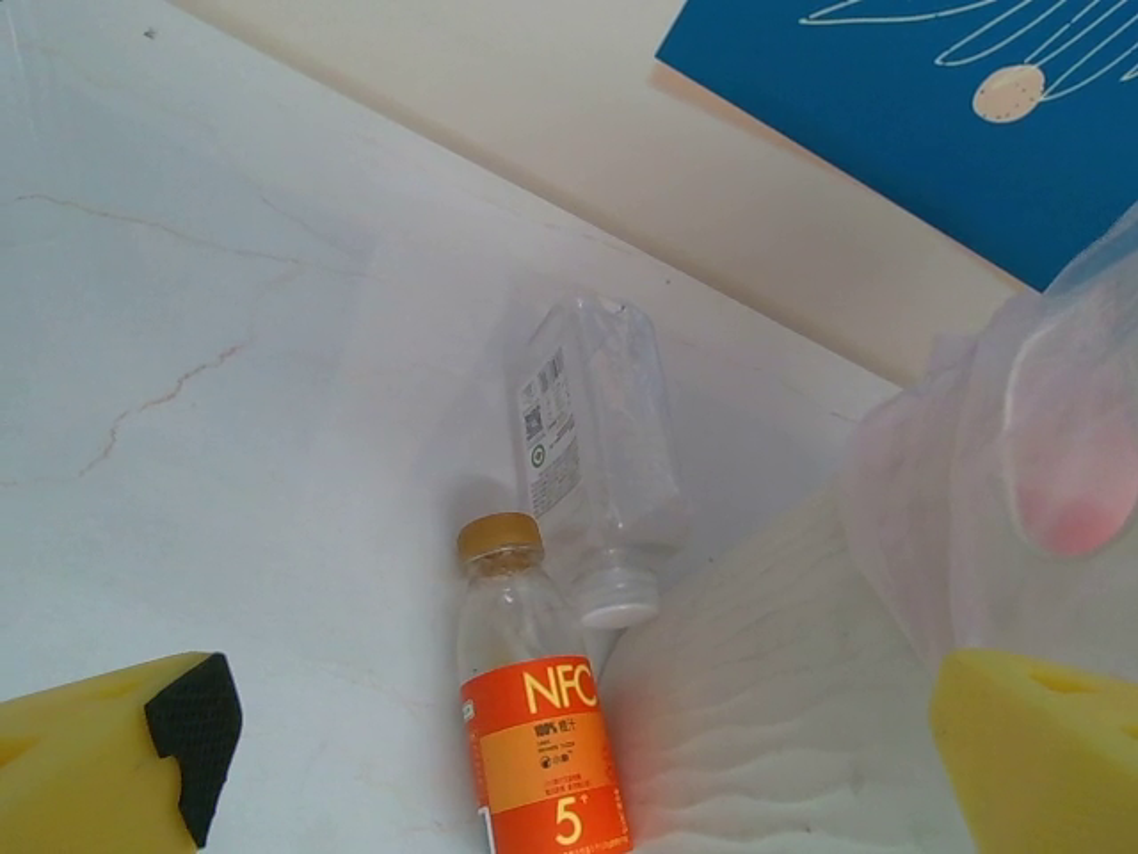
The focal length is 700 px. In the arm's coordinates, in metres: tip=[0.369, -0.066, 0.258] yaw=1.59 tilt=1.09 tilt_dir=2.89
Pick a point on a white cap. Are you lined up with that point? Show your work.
White cap: pixel (617, 595)
Where the gripper would land if lowered vertically: (307, 816)
Gap right in the picture: about 0.113 m
Gap up in the picture: about 0.090 m
Picture right, in the arm's axes = (cos(yaw), sin(yaw)) = (cos(1.59), sin(1.59)) = (-0.019, 1.000)
Picture up, in the arm's axes = (-sin(yaw), cos(yaw)) = (-1.000, -0.019)
Move = gap right * picture right + gap up * picture up = 0.113 * (-0.019, 1.000) + 0.090 * (-1.000, -0.019) = (-0.092, 0.111) m
New position = tip + move = (0.369, -0.066) + (-0.092, 0.111) = (0.277, 0.045) m
Length of the move = sqrt((-0.092)^2 + 0.111^2) = 0.144 m
Lined up (within 0.02 m)? 0.144 >= 0.02, so no
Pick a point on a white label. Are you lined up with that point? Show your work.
White label: pixel (543, 399)
Where the gripper would land if lowered vertically: (307, 816)
Gap right in the picture: about 0.078 m
Gap up in the picture: about 0.196 m
Picture right, in the arm's axes = (cos(yaw), sin(yaw)) = (cos(1.59), sin(1.59)) = (-0.019, 1.000)
Picture up, in the arm's axes = (-sin(yaw), cos(yaw)) = (-1.000, -0.019)
Move = gap right * picture right + gap up * picture up = 0.078 * (-0.019, 1.000) + 0.196 * (-1.000, -0.019) = (-0.197, 0.074) m
New position = tip + move = (0.369, -0.066) + (-0.197, 0.074) = (0.172, 0.008) m
Length of the move = sqrt((-0.197)^2 + 0.074^2) = 0.210 m
Lined up (within 0.02 m)? 0.210 >= 0.02, so no
